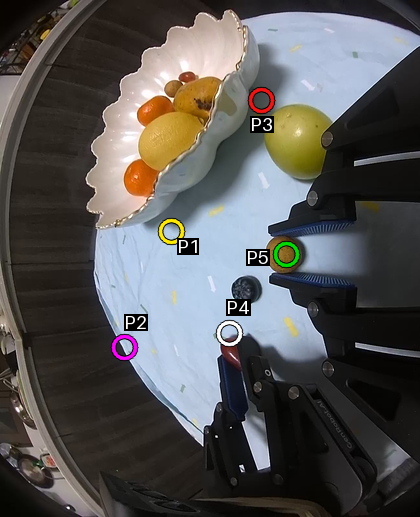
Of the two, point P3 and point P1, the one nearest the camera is point P3.
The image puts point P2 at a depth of 10.9 inches.
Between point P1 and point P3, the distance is 6.3 inches.
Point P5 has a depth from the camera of 4.2 inches.
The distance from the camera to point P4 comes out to 6.3 inches.
